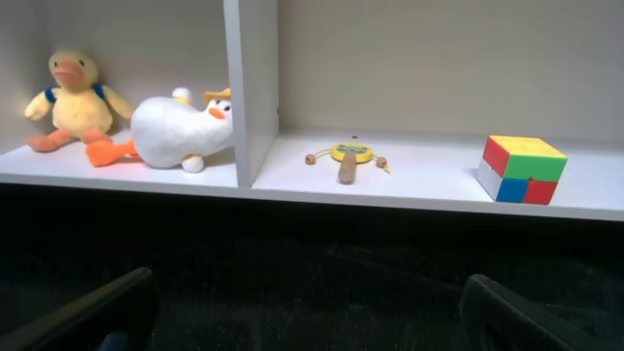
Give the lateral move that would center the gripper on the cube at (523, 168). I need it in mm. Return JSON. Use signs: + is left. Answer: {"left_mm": -191}
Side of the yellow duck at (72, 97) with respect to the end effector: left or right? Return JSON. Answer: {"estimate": "left"}
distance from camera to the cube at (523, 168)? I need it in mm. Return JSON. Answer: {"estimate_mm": 291}
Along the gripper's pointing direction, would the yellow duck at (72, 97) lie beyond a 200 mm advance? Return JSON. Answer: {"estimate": true}
